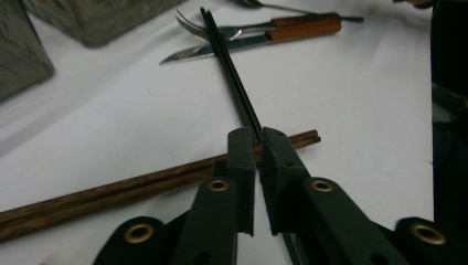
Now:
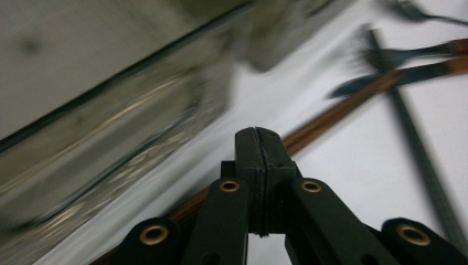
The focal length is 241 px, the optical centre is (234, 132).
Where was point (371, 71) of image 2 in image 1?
[203, 42]
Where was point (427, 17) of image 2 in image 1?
[262, 5]
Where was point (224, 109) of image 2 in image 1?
[49, 78]
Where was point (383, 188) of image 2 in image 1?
[205, 128]
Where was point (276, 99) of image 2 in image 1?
[109, 68]
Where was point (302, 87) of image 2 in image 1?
[138, 57]
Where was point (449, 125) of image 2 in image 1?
[269, 78]
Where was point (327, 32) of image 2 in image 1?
[169, 16]
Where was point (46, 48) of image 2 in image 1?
out of view
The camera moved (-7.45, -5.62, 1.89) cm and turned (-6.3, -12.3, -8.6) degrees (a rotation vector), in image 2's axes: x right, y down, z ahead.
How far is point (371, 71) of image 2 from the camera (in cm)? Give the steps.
Match in image 1: (203, 42)
Lens distortion: small
With the camera's turn undone = (203, 42) rotated by (6.3, 12.3, 8.6) degrees = (271, 10)
Disparity in x = 271 - 371 = -100 px
Pixels from centre = 271 - 234 = 37 px
Depth = (focal length · move right - pixels from centre · move ahead) / disparity = (241 · (-7.45) - 37 · 1.89) / (-100) = (-1795.45 - 69.93) / (-100) = -1865.38 / (-100) = 18.7 cm
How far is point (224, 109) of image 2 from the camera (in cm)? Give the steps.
Match in image 1: (49, 78)
Lens distortion: small
With the camera's turn undone = (49, 78) rotated by (6.3, 12.3, 8.6) degrees = (126, 37)
Disparity in x = 126 - 224 = -98 px
Pixels from centre = 126 - 234 = -108 px
Depth = (focal length · move right - pixels from centre · move ahead) / disparity = (241 · (-7.45) - (-108) · 1.89) / (-98) = (-1795.45 - (-204.12)) / (-98) = -1591.33 / (-98) = 16.2 cm
